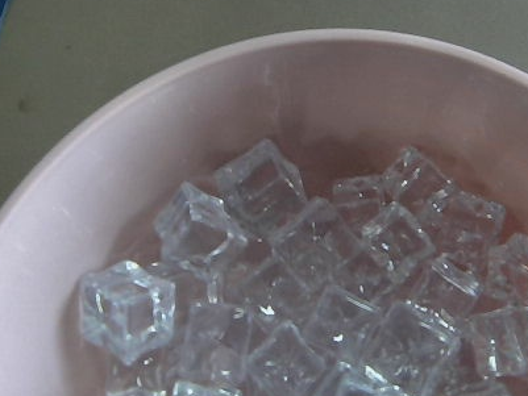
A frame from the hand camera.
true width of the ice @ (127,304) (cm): 2.9
